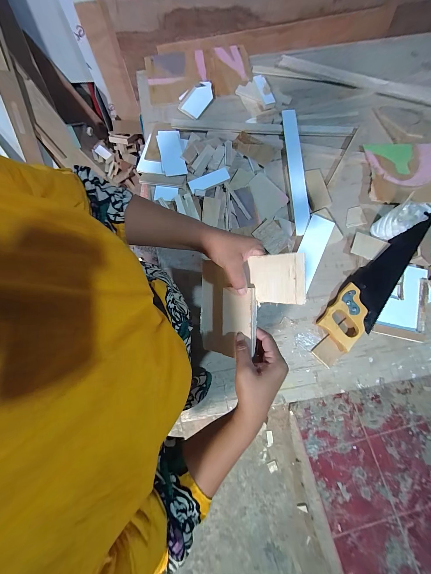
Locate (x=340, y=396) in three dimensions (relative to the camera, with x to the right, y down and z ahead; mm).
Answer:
(599, 525, 1015)

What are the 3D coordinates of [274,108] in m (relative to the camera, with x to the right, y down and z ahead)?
(0.190, -0.577, 0.684)

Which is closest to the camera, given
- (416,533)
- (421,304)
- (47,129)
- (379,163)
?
(421,304)

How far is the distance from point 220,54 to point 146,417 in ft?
3.660

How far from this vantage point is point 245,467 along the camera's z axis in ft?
3.458

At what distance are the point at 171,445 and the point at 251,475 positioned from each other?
989mm

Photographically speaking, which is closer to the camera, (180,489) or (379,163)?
(180,489)

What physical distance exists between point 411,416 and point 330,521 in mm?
579

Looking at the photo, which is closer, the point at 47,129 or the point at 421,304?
the point at 421,304

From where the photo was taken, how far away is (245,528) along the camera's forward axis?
3.234ft

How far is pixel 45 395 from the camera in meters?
0.141

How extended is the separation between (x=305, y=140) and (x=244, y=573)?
1772 mm

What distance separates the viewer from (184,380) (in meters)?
0.276

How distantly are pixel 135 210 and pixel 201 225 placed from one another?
4.13 inches

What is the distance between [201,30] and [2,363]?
1400 mm

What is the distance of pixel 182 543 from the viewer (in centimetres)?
25.3

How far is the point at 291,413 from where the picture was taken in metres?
1.016

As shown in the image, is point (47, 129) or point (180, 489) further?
point (47, 129)

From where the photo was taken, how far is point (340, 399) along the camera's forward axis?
101.2 centimetres

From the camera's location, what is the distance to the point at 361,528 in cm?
87.7

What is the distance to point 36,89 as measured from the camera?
101.9 cm

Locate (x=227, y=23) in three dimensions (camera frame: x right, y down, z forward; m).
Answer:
(0.054, -1.180, 0.948)

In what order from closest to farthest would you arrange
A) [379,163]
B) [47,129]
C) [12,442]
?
[12,442], [379,163], [47,129]
